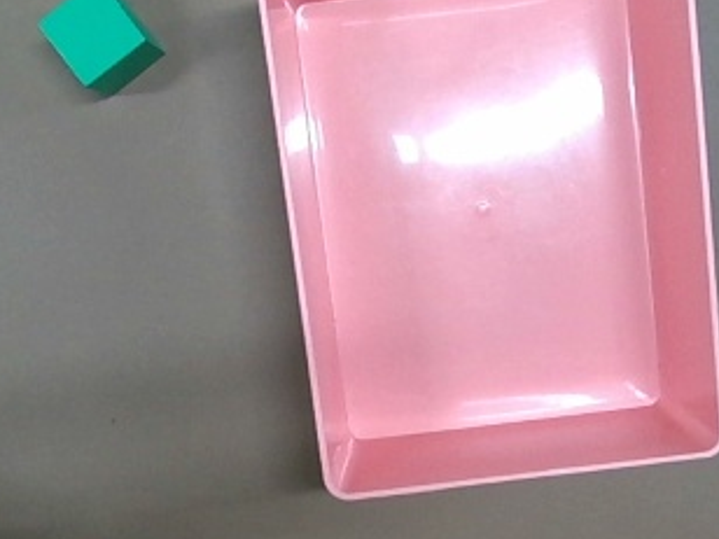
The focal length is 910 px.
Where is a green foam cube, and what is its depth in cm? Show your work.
Location: (96, 31)
Endpoints: (66, 65), (132, 13)
Apparent size = √((132 - 66)² + (65 - 13)²) = 84 px
Real size ≈ 5.2 cm
Distance = focal length · real size / apparent size = 910 · 5.2 / 84 = 56.3 cm
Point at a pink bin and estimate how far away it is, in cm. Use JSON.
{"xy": [484, 80], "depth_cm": 60.3}
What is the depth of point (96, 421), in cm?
64.4
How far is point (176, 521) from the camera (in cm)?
65.4
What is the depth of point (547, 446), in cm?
58.5
